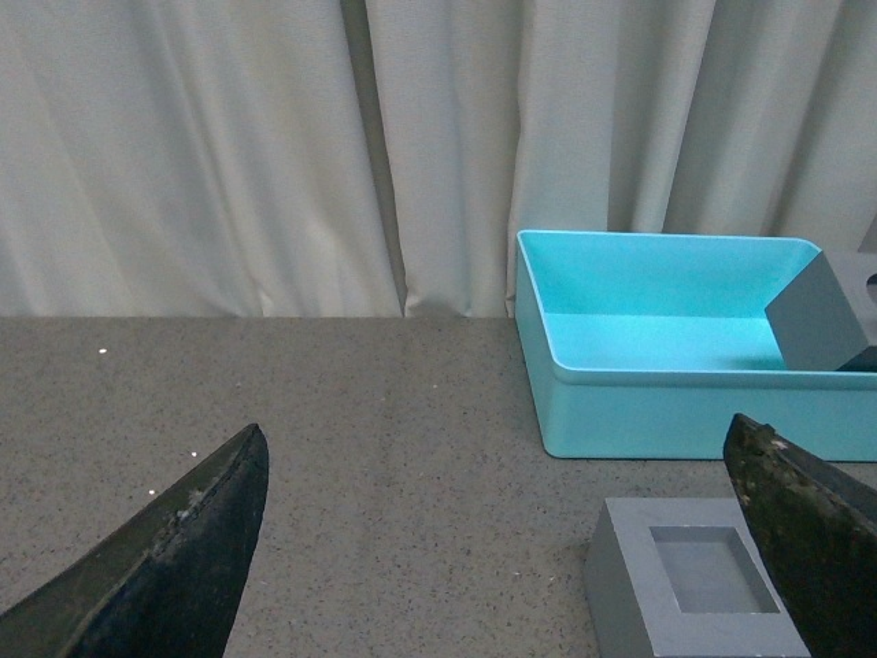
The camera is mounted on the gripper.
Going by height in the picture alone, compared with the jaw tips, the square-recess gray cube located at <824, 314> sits higher.
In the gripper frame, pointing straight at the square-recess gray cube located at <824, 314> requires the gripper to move down.
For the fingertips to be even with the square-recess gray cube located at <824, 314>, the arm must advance 11.7 in.
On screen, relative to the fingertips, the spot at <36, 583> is lower.
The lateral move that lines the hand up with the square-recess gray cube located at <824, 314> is 11.6 in right.
